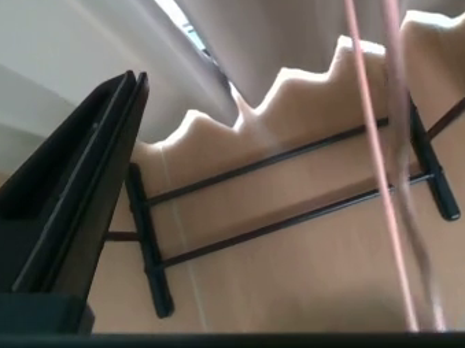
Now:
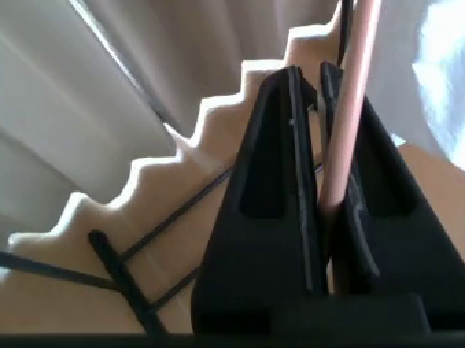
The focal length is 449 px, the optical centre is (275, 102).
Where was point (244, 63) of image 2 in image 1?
[340, 40]
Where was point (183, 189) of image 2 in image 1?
[230, 156]
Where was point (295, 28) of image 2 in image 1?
[414, 11]
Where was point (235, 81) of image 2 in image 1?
[326, 59]
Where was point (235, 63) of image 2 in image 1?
[330, 40]
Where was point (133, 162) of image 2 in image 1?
[189, 111]
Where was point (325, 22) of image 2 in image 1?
[453, 15]
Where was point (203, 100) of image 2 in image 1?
[283, 70]
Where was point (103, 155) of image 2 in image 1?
[155, 103]
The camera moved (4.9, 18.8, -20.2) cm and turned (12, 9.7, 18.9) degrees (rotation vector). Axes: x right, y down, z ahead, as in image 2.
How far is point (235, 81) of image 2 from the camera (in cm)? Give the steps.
Match in image 1: (326, 59)
Lens distortion: small
Without the rotation = (326, 59) rotated by (-12, -9.7, -18.9) degrees = (250, 150)
Shift in y = 150 - 81 = 69 px
Pixels from centre = 150 - 102 = 48 px
Depth = (focal length × move down - pixels from centre × move ahead) / shift = (449 × 18.8 - 48 × (-20.2)) / 69 = (8441.2 - (-969.6)) / 69 = 9410.8 / 69 = 136.4 cm
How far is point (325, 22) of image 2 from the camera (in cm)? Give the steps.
Match in image 1: (453, 15)
Lens distortion: small
Without the rotation = (453, 15) rotated by (-12, -9.7, -18.9) degrees = (348, 73)
Shift in y = 73 - 22 = 51 px
Pixels from centre = 73 - 102 = -29 px
Depth = (focal length × move down - pixels from centre × move ahead) / shift = (449 × 18.8 - (-29) × (-20.2)) / 51 = (8441.2 - 585.8) / 51 = 7855.4 / 51 = 154.0 cm
